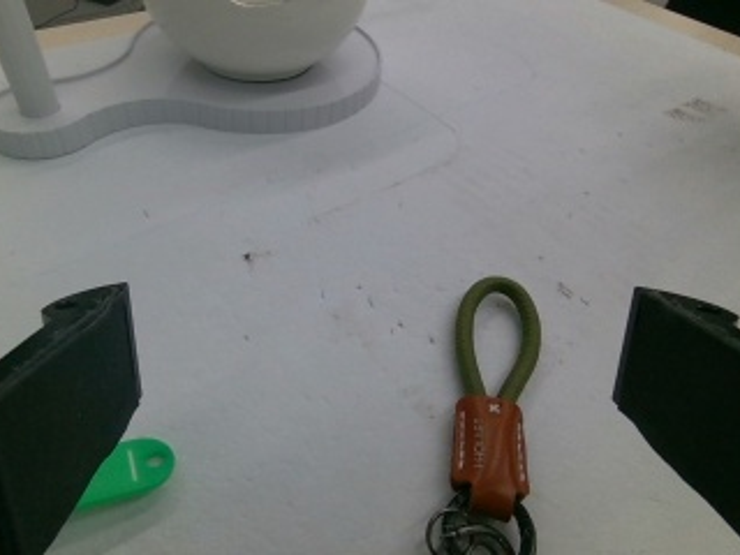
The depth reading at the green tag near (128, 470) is 14.7 cm.
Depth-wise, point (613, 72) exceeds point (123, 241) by 19.3 cm.
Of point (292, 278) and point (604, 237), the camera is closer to point (292, 278).
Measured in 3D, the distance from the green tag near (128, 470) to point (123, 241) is 11.2 cm.
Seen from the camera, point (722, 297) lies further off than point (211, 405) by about 7.8 cm.
